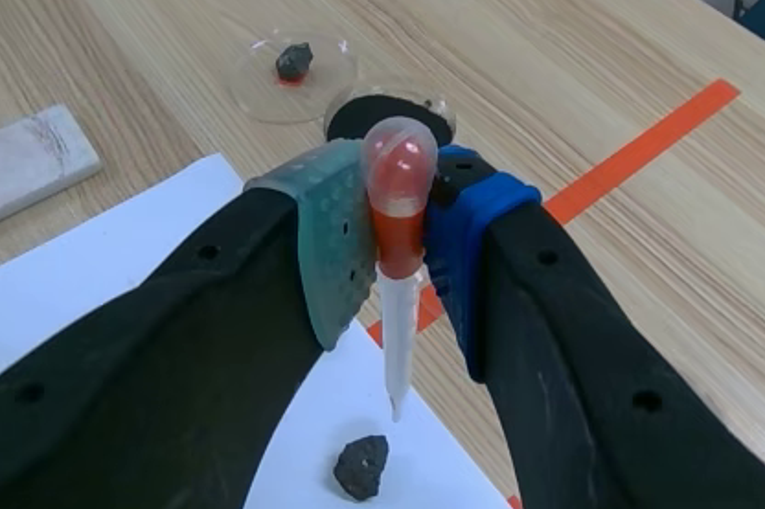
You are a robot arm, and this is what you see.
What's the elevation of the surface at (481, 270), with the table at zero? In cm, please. 29 cm
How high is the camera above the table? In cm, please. 38 cm
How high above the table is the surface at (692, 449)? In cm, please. 31 cm
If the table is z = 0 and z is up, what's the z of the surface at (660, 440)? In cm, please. 31 cm
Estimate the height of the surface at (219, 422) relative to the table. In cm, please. 29 cm
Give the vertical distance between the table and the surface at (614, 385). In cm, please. 31 cm
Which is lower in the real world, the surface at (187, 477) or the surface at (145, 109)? The surface at (145, 109)
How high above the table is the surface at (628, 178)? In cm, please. 0 cm
